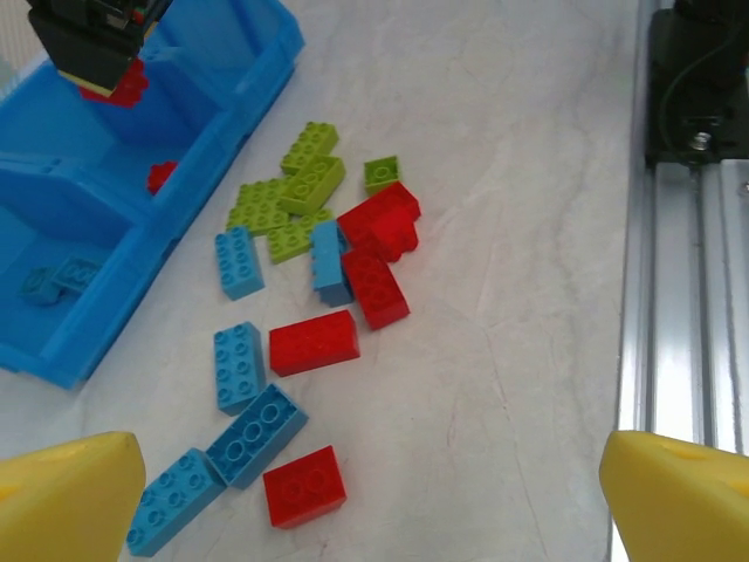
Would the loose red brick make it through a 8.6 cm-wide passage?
yes
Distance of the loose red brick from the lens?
~27.6 cm
